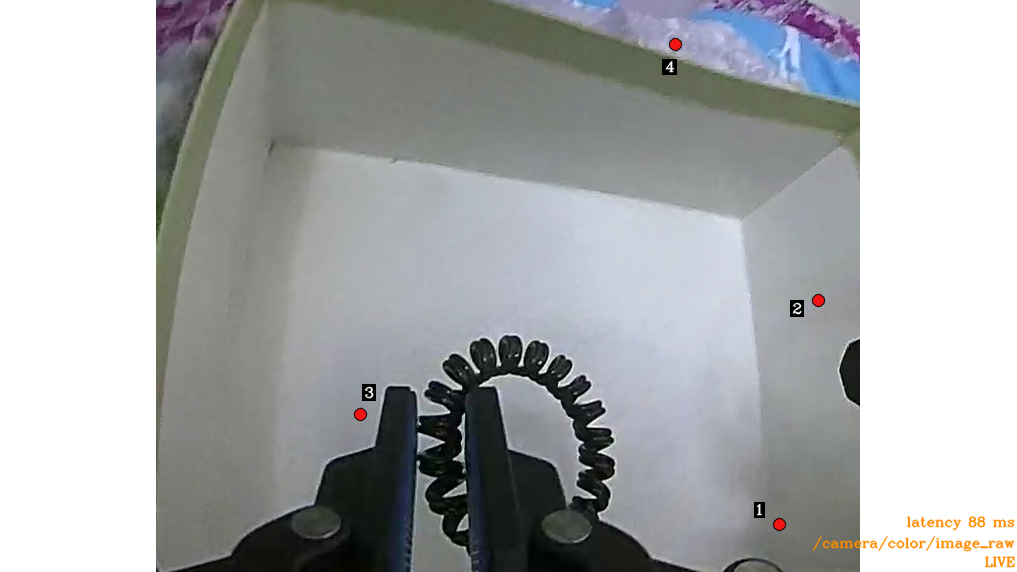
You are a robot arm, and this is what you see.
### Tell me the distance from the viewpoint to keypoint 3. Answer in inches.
~8.6 in

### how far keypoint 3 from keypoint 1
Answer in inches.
~7.5 in

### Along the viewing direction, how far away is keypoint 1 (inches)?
~9.8 in

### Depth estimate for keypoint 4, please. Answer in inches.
~12.2 in

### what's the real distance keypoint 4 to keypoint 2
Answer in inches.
~6.1 in

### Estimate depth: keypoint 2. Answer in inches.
~9.8 in

